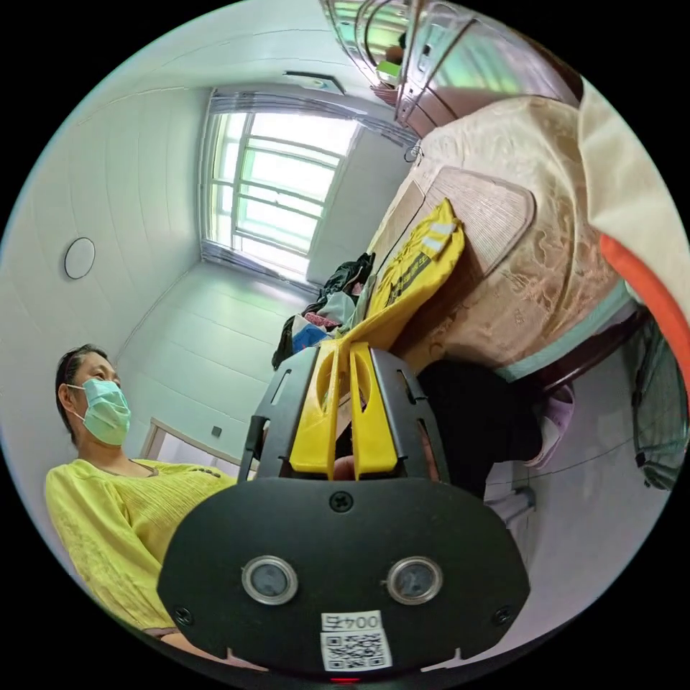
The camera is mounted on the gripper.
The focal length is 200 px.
[request] How far from the camera would you say the spot at pixel column 285, row 196 is?
[reply] 2.27 m.
[request] What's the distance to the spot at pixel column 500, row 234 from the camera position?
[reply] 0.25 m.
[request] what depth is the spot at pixel column 464, row 192 at
[reply] 0.41 m.
[request] Give me the range from the camera to the spot at pixel column 187, row 389.
[reply] 2.12 m.
[request] What's the distance from my viewpoint to the spot at pixel column 368, row 307?
[reply] 1.09 m.
[request] Give me the direct distance from the spot at pixel column 464, row 192 to the spot at pixel column 187, row 389.
[reply] 3.14 m.
